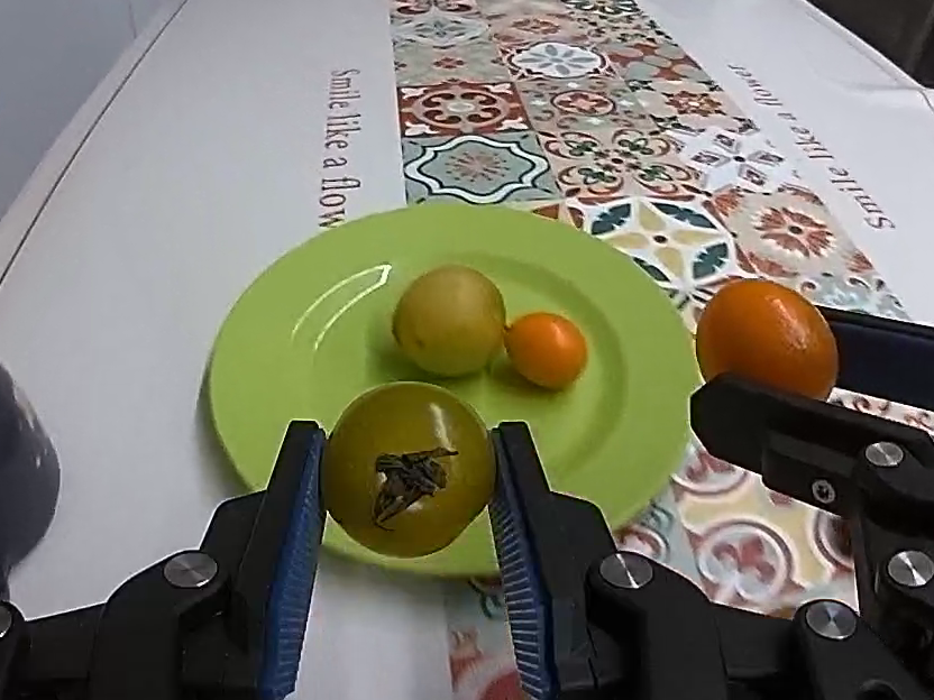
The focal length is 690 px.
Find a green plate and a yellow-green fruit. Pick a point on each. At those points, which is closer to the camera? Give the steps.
Green plate: pixel (304, 342), depth ~ 32.8 cm
Yellow-green fruit: pixel (448, 321), depth ~ 28.7 cm
Depths: 28.7 < 32.8
Answer: yellow-green fruit
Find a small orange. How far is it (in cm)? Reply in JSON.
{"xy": [760, 332], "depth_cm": 12.9}
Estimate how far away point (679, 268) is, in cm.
37.2
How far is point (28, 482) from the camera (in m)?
0.239
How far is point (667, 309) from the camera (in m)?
0.318
